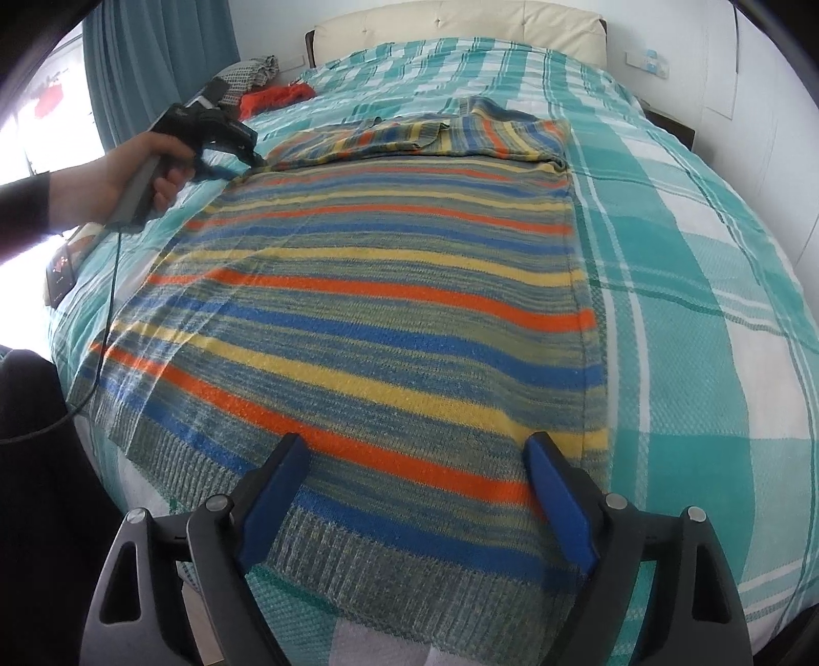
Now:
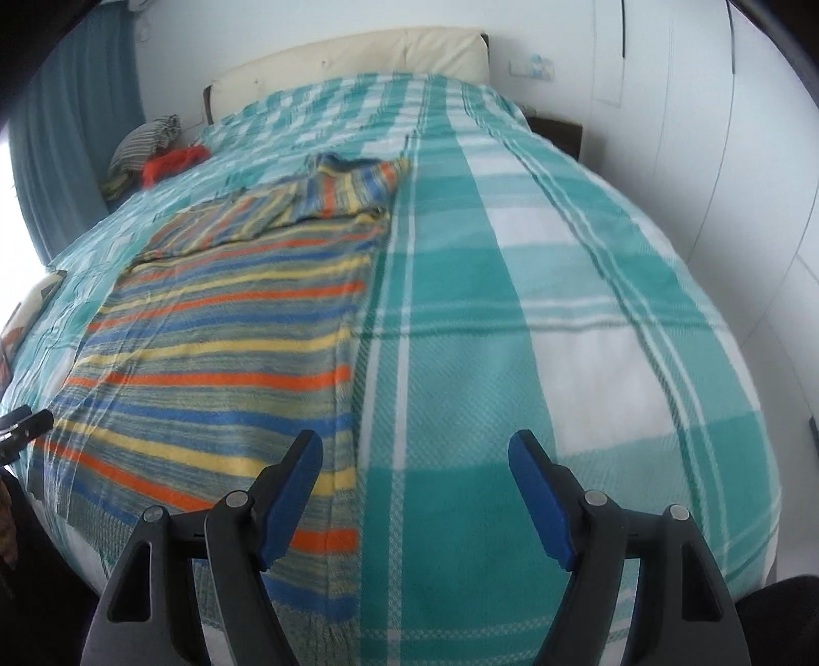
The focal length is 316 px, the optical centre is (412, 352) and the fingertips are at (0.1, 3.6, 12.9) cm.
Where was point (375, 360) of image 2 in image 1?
[612, 311]
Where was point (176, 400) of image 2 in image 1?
[343, 311]
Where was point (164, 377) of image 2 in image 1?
[318, 281]
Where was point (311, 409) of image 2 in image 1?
[554, 355]
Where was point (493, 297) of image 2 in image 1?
[691, 276]
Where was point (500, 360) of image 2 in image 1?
[708, 338]
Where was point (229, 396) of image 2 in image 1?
[441, 317]
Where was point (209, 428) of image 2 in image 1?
[410, 354]
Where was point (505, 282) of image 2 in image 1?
[695, 265]
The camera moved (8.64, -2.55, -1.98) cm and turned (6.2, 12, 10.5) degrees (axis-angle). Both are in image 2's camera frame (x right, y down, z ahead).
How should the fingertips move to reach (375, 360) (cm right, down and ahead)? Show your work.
Same point in image 1: (612, 311)
Lens distortion: too large to triangulate
Depth by eye ~ 17.5 cm
Right of the camera = (x - centre x) * depth / focal length = (375 - 412) * 17.5 / 316 = -2.0 cm
Down from the camera = (y - centre y) * depth / focal length = (360 - 352) * 17.5 / 316 = 0.4 cm
Offset = (right, down, depth) - fingertips = (-2.0, 0.4, 17.5) - (0.1, 3.6, 12.9) = (-2.1, -3.2, 4.6) cm
Would the fingertips close on that exact spot? no
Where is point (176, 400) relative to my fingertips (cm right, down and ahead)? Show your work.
Same point in image 1: (343, 311)
Lens distortion: too large to triangulate
Depth by eye ~ 15.9 cm
Right of the camera ~ -15.2 cm
Down from the camera ~ 3.1 cm
Offset = (right, down, depth) - fingertips = (-15.2, 3.1, 15.9) - (0.1, 3.6, 12.9) = (-15.3, -0.5, 3.0) cm
Would the fingertips close on that exact spot? no
